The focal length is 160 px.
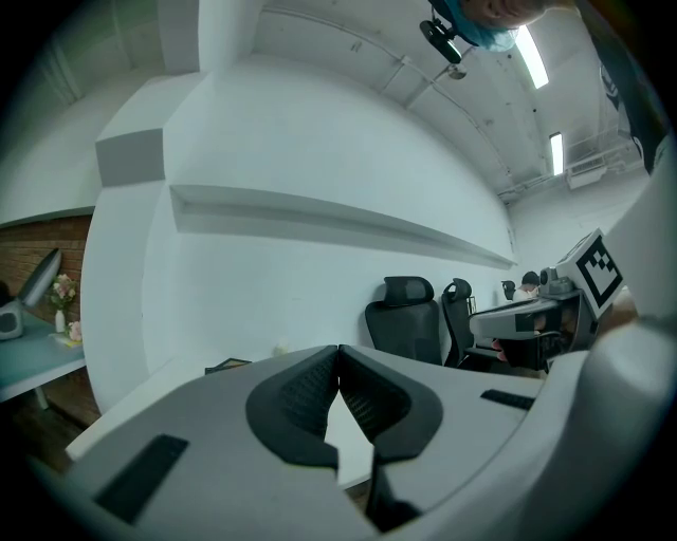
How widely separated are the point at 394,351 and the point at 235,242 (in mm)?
1022

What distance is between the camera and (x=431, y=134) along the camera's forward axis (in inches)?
57.89

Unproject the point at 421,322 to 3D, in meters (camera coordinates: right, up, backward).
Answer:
(0.524, -0.340, -0.922)

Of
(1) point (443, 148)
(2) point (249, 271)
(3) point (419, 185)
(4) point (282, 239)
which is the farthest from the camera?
(1) point (443, 148)

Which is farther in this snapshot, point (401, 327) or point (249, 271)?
point (401, 327)

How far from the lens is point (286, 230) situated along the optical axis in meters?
0.802

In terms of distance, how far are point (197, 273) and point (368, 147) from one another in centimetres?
125.0

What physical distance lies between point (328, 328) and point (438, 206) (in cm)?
125.8

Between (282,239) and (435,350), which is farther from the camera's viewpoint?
(435,350)

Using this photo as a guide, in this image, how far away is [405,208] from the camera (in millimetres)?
961

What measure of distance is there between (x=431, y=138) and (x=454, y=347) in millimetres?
2186

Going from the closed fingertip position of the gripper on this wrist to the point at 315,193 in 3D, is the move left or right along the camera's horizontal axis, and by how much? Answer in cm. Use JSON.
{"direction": "left", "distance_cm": 11.8}

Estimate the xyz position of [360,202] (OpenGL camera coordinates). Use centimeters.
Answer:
(11.3, 35.9, -81.3)

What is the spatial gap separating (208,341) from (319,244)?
739 mm

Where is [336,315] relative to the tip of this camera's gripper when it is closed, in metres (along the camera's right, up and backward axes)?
(-0.019, -0.198, -0.741)

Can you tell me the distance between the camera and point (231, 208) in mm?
697

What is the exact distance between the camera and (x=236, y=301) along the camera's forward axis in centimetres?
66.0

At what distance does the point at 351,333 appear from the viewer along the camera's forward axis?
86.9cm

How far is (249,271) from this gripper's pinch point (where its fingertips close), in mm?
736

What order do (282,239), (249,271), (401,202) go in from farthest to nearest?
(401,202), (282,239), (249,271)

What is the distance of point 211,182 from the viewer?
0.525 m

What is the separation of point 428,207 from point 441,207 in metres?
0.213

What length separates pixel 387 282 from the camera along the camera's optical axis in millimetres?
905

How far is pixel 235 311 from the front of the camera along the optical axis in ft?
2.136

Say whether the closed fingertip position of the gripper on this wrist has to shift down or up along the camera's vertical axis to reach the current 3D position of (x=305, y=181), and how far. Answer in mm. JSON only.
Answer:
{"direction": "up", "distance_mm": 477}

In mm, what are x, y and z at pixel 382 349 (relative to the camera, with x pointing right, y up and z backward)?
(242, -445, -820)
